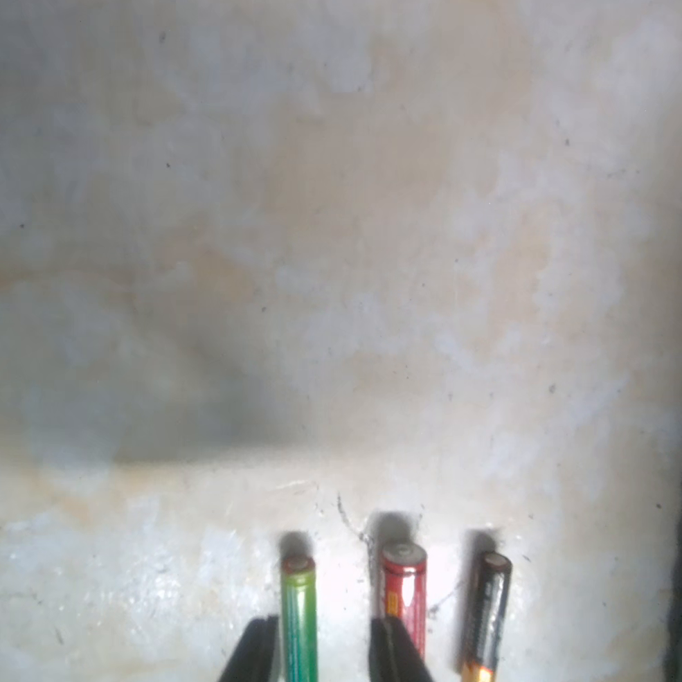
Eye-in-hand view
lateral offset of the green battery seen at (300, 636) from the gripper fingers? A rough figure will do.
Left 1 cm
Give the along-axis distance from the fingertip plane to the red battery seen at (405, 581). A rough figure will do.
3 cm
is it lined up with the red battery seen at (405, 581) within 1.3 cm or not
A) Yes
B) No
B
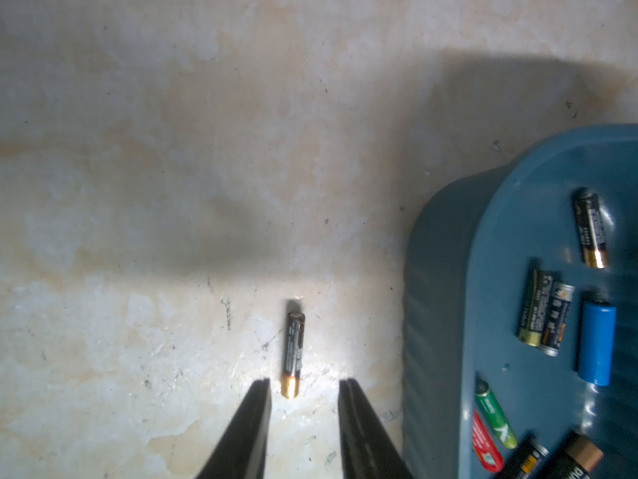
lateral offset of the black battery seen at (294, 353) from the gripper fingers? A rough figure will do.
Left 1 cm
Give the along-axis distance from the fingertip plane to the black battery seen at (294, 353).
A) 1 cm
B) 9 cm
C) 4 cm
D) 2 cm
C
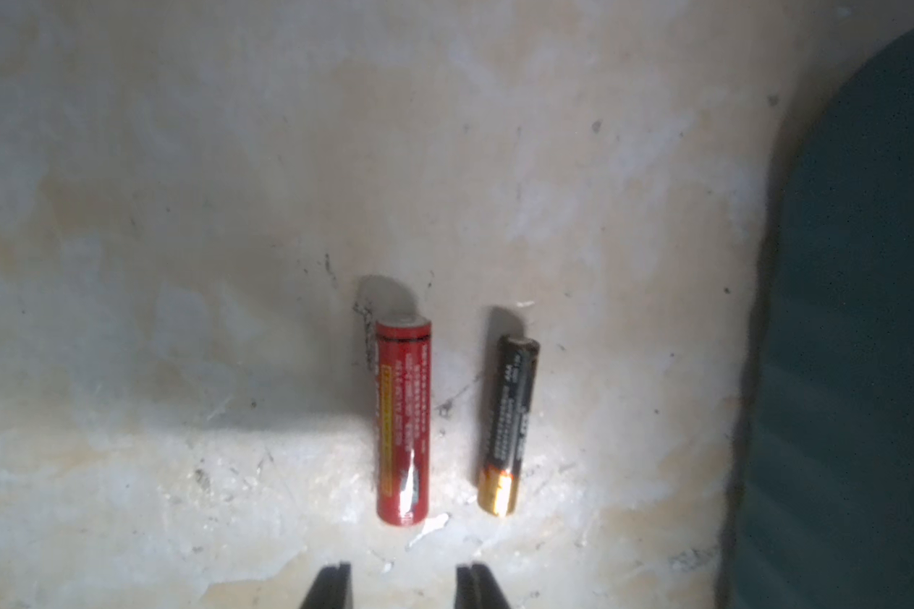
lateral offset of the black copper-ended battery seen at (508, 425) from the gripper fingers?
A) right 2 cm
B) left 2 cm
A
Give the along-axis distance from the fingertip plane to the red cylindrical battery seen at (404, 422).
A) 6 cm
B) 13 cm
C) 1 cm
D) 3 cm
D
